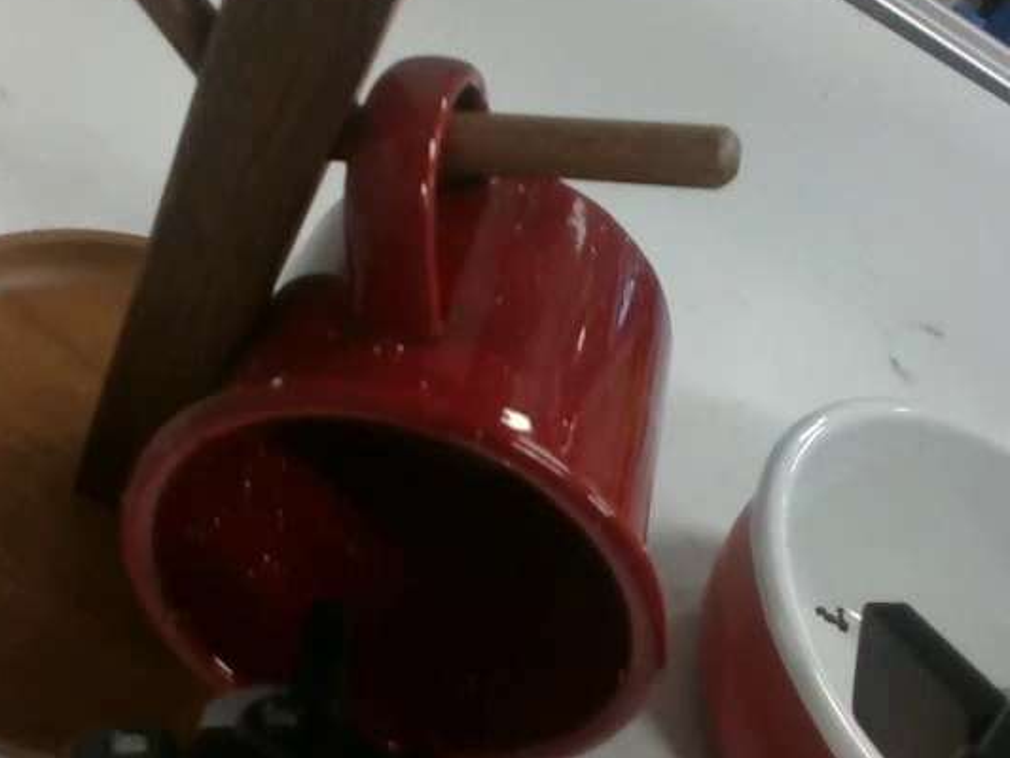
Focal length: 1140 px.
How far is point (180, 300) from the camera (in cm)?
22.0
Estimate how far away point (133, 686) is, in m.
0.265
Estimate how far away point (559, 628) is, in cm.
23.4
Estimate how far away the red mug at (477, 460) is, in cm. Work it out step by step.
Actual span ≈ 8.4 cm
Edge pixels: (262, 325), (655, 572)
Span in pixels = √((655 − 262)² + (572 − 325)²) = 464 px
Distance = focal length × actual span / span in pixels = 1140 × 8.4 / 464 = 20.6 cm
